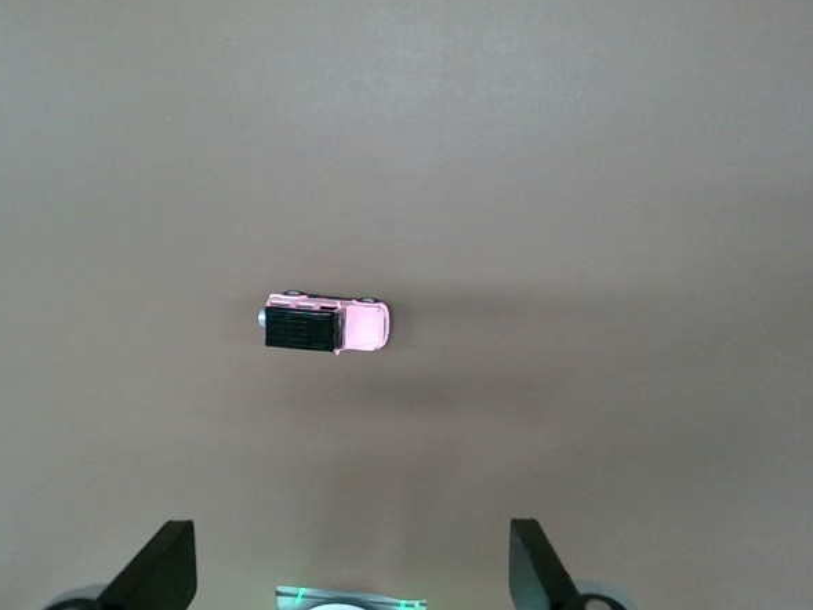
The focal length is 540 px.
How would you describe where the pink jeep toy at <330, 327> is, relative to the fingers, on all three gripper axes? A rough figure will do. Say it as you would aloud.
two inches left; one inch up; fourteen inches forward

